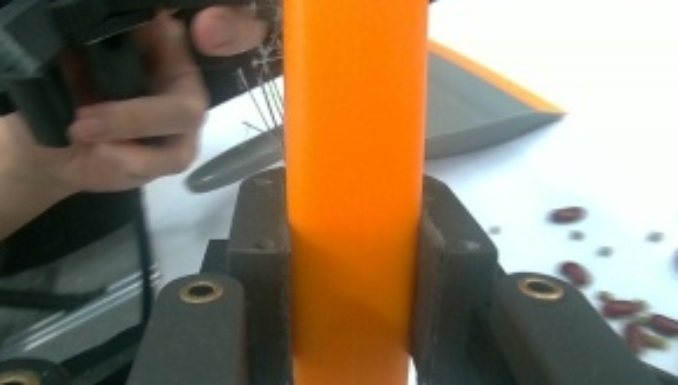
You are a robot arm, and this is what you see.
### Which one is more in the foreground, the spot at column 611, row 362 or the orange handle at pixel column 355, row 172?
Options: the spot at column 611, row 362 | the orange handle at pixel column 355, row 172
the spot at column 611, row 362

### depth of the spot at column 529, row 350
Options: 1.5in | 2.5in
2.5in

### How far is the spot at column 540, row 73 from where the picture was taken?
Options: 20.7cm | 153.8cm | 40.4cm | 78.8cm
40.4cm

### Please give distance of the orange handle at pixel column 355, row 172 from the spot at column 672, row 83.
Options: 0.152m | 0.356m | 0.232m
0.356m

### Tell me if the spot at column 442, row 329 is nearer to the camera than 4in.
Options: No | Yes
Yes

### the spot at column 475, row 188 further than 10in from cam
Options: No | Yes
Yes

